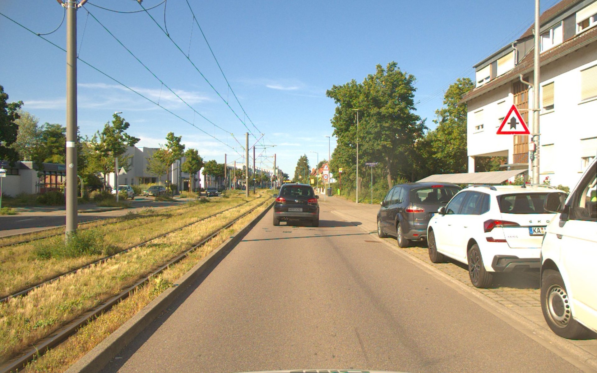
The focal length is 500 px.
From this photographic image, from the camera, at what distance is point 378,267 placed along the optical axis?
9.78 metres

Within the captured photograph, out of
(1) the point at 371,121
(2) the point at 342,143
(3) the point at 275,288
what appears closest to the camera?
(3) the point at 275,288

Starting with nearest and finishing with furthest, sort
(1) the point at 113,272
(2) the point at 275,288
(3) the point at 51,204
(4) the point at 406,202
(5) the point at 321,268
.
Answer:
(2) the point at 275,288, (1) the point at 113,272, (5) the point at 321,268, (4) the point at 406,202, (3) the point at 51,204

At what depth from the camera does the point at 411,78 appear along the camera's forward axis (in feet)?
160

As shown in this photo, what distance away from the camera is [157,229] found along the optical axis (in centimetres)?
1775

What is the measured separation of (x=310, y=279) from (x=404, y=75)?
4134cm

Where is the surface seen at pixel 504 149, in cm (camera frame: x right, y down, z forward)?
(1178, -187, 2938)

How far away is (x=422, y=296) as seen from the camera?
24.1 ft

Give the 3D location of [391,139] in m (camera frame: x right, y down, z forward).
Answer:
(8.32, -3.90, 47.12)

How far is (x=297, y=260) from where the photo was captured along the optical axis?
10683 millimetres

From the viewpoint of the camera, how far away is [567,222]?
202 inches

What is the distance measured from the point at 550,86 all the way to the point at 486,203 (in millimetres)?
18878

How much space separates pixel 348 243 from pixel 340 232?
339 cm

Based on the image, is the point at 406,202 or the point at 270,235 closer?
the point at 406,202

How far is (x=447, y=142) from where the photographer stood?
46305 mm

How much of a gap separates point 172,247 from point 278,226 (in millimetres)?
7490

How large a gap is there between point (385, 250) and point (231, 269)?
15.8 ft

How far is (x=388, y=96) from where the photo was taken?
4750cm

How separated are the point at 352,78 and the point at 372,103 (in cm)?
546

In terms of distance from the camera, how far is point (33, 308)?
6.30 metres

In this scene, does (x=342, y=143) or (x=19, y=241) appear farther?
(x=342, y=143)

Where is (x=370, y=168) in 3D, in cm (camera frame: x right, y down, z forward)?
(697, -148, 5195)

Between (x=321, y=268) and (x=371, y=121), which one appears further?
(x=371, y=121)
